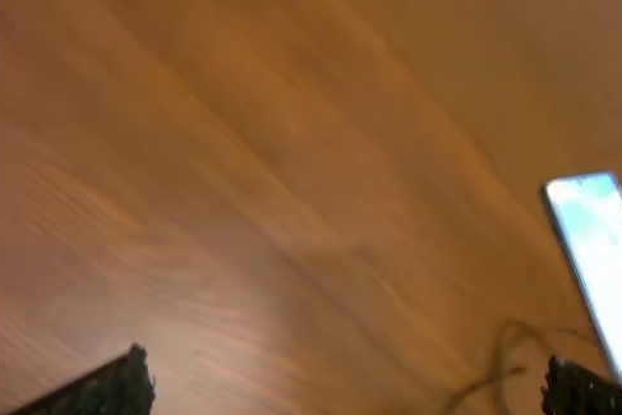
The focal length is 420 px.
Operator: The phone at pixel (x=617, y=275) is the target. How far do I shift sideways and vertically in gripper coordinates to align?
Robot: Right by 7.9 inches, down by 3.8 inches
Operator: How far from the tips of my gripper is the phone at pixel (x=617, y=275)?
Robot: Around 11.7 inches
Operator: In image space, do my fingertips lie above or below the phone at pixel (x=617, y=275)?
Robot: Below
